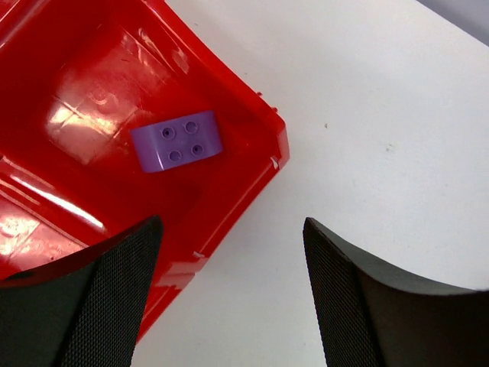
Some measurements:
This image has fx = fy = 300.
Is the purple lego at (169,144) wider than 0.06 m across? Nope.
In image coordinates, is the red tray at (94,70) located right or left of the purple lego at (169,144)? Left.
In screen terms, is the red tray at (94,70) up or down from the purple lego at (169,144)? Up.
